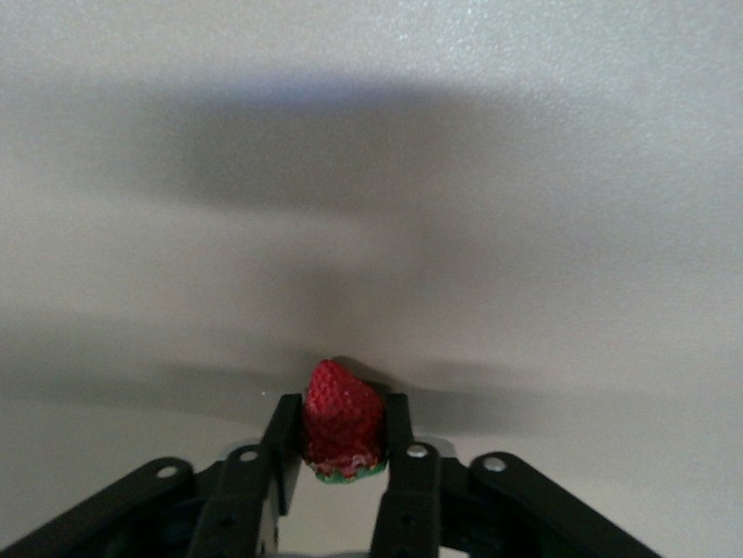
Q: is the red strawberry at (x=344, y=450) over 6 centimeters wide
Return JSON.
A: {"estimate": false}
